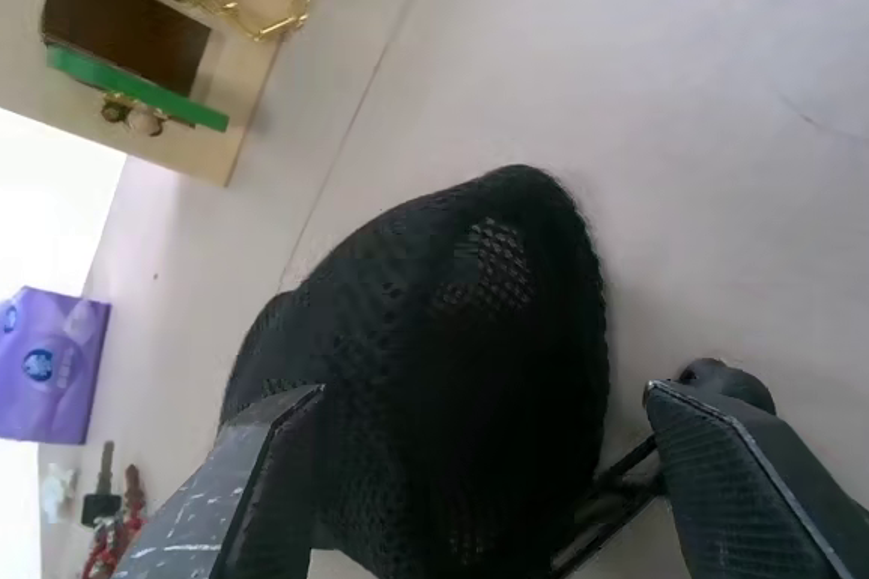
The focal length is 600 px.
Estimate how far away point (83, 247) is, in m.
0.658
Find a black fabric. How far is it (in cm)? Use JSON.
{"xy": [435, 506], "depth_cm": 10.1}
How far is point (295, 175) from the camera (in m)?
0.252
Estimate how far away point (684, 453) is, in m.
0.091
